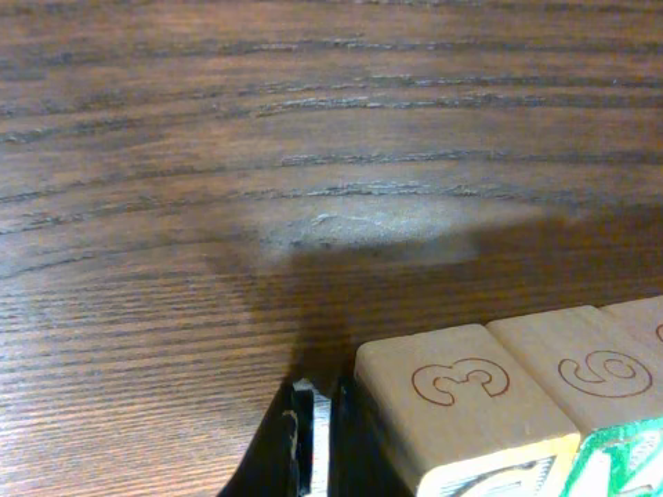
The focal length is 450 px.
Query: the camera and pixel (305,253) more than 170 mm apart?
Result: No
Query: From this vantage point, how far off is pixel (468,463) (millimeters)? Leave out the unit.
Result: 72
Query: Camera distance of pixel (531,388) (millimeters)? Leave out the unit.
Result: 85
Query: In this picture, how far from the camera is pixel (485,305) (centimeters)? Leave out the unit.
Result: 10.0
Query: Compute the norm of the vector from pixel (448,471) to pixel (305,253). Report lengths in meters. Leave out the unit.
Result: 0.042
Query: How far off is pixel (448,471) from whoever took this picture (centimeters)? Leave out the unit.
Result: 7.2
